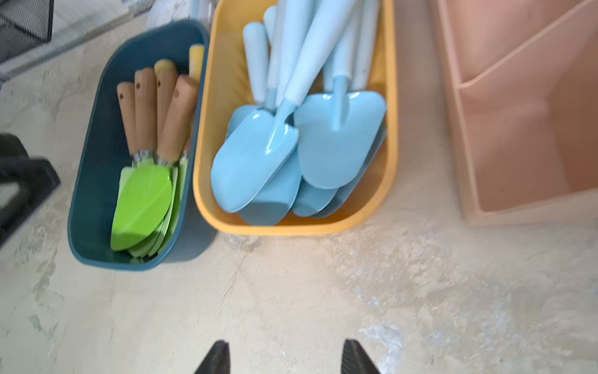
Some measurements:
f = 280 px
**How far back from the lens is point (x=349, y=294), in cm? No need to be exact. Digits only.**
24

**How far back from the lens is point (x=529, y=262), in cm? No need to be exact. Digits only.**
20

**How far back from the lens is point (x=150, y=22), in cm? No need to be exact. Digits only.**
39

**How far back from the lens is point (x=596, y=227), in cm? No need to be exact. Digits only.**
19

**How far back from the lens is point (x=16, y=77), in cm? No need to be exact. Digits only.**
59

**How far back from the lens is point (x=476, y=275), in cm? No need to be exact. Digits only.**
21

